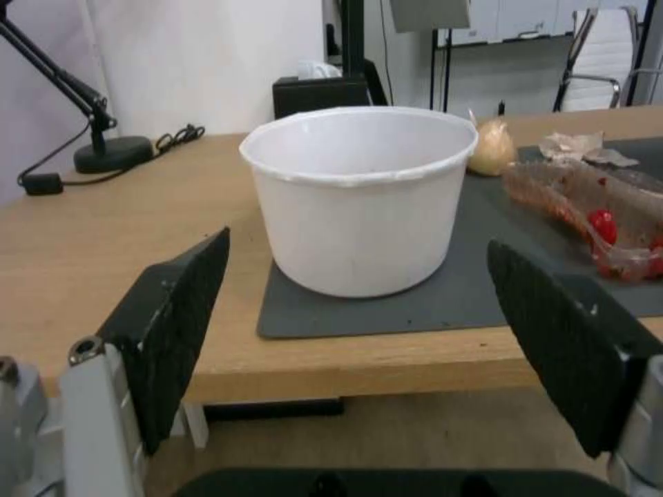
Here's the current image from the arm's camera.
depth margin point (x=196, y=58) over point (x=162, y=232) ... 0.370 m.
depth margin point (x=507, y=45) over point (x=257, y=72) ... 2.067 m.
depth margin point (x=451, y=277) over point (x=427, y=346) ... 0.058 m.
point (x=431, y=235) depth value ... 0.280 m.
